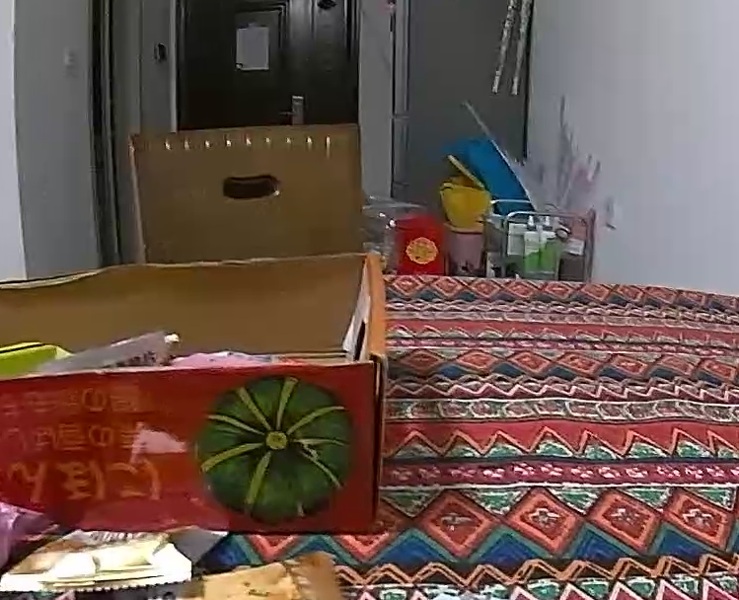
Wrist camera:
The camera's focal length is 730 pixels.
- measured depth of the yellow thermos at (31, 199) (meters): Yellow thermos not visible
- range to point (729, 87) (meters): 1.2
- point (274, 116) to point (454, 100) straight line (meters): 2.1
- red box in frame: Yes
